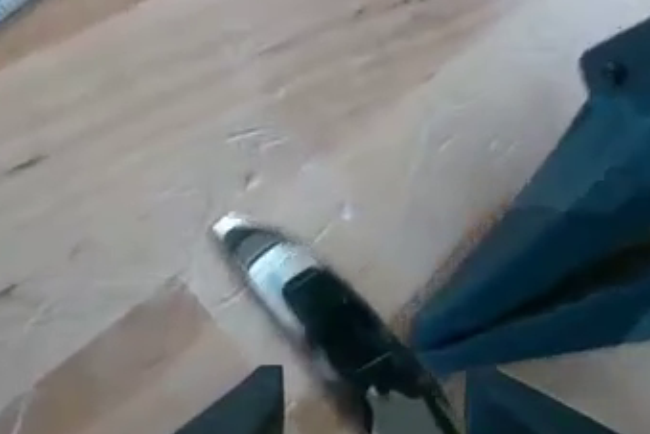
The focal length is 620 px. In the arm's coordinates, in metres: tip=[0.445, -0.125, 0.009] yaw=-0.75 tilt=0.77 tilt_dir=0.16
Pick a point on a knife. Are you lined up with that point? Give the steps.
Knife: pixel (392, 392)
Where the gripper would land if lowered straight down: (340, 397)
Gap right in the image ≈ 0.009 m
Gap up in the image ≈ 0.002 m
Image right, in the arm's axes = (cos(yaw), sin(yaw)) = (cos(-0.75), sin(-0.75)) = (0.732, -0.682)
Image up, in the arm's axes = (-sin(yaw), cos(yaw)) = (0.682, 0.732)
Move = gap right * image right + gap up * image up = 0.009 * (0.732, -0.682) + 0.002 * (0.682, 0.732) = (0.008, -0.005) m
New position = tip + move = (0.445, -0.125) + (0.008, -0.005) = (0.453, -0.130) m
Length of the move = sqrt(0.008^2 + (-0.005)^2) = 0.009 m
Lined up (within 0.02 m)? 0.009 < 0.02, so yes
